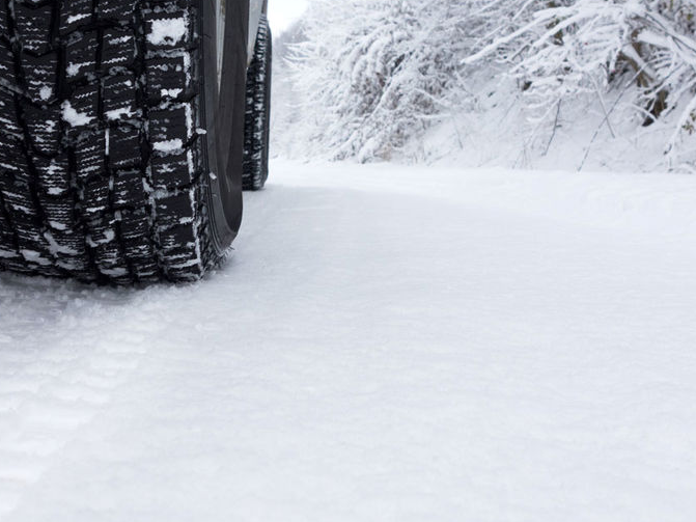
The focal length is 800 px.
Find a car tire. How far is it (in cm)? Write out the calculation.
Position in the image: (258, 110)
Edge pixels: (254, 189), (262, 14)
Span in pixels = √((262 − 254)² + (189 − 14)²) = 175 px
Actual span ≈ 45.7 cm
Distance = focal length × actual span ÷ span in pixels = 800 × 45.7 ÷ 175 = 208.9 cm
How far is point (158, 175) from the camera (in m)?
0.938
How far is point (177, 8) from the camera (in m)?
0.901
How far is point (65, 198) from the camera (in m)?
0.934
